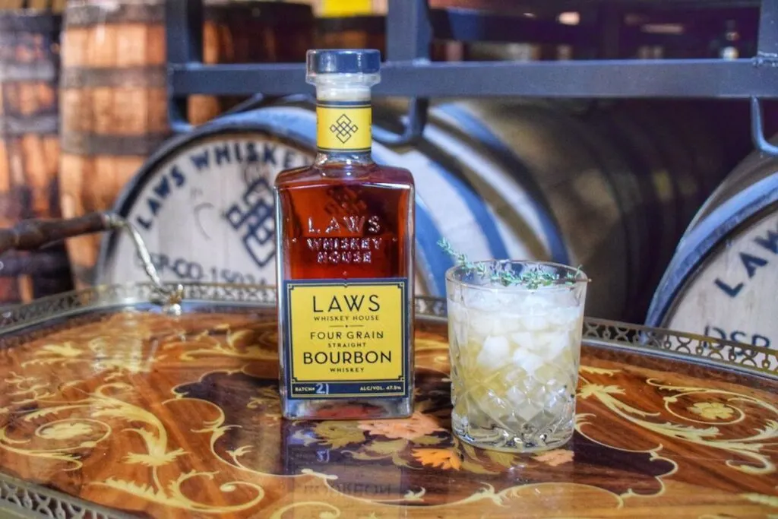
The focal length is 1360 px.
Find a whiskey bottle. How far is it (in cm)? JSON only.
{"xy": [346, 258], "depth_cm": 86.0}
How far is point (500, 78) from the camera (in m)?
1.275
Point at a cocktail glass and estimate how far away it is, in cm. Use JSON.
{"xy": [514, 352], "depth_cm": 80.0}
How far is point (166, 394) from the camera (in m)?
0.913
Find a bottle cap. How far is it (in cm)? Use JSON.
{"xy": [343, 61], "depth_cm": 82.1}
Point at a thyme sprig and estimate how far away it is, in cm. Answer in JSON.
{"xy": [507, 270], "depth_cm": 87.6}
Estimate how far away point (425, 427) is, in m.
0.854
